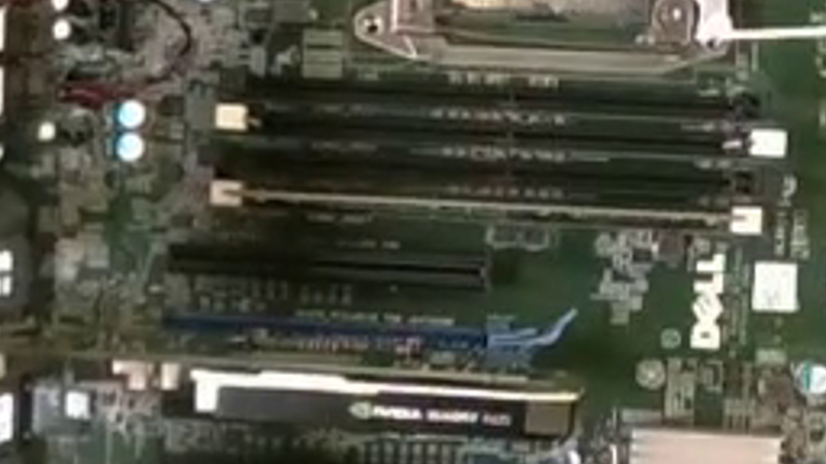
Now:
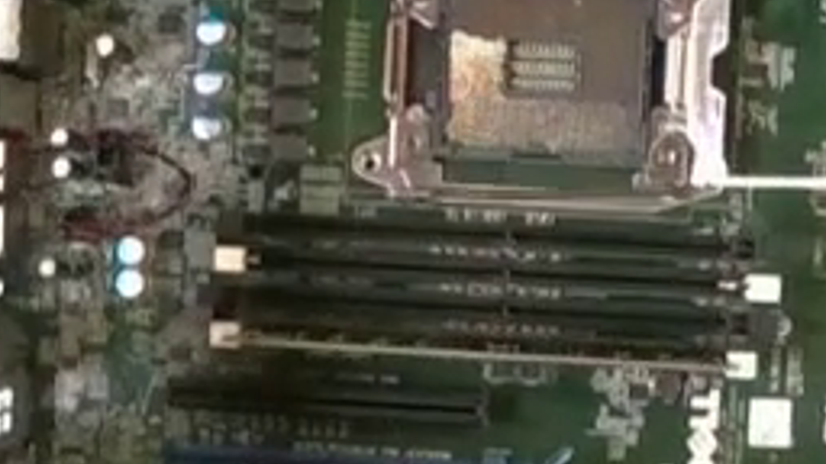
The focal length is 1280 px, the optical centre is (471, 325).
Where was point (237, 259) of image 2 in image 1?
[238, 117]
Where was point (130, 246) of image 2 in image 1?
[131, 110]
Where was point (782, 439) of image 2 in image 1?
[787, 303]
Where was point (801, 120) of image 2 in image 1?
out of view
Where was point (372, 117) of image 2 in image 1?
out of view
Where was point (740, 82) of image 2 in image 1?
out of view
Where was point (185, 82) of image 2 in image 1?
out of view
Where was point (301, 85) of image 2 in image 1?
out of view
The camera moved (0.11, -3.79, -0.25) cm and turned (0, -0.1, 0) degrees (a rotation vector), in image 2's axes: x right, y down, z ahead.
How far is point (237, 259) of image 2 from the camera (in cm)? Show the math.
Match in image 1: (238, 117)
Lens distortion: small
Without the rotation = (238, 117) rotated by (0, 0.1, 0) degrees = (240, 117)
Disparity in y = 117 - 259 = -142 px
Pixels from centre = 117 - 325 = -208 px
Depth = (focal length × move down - pixels from centre × move ahead) / disparity = (1280 × (-3.79) - (-208) × (-0.25)) / (-142) = (-4851.2 - 52) / (-142) = -4903.2 / (-142) = 34.5 cm
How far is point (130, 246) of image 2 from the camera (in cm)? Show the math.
Match in image 1: (131, 110)
Lens distortion: small
Without the rotation = (131, 110) rotated by (0, 0.1, 0) degrees = (133, 110)
Disparity in y = 110 - 246 = -136 px
Pixels from centre = 110 - 325 = -215 px
Depth = (focal length × move down - pixels from centre × move ahead) / disparity = (1280 × (-3.79) - (-215) × (-0.25)) / (-136) = (-4851.2 - 53.75) / (-136) = -4904.95 / (-136) = 36.1 cm
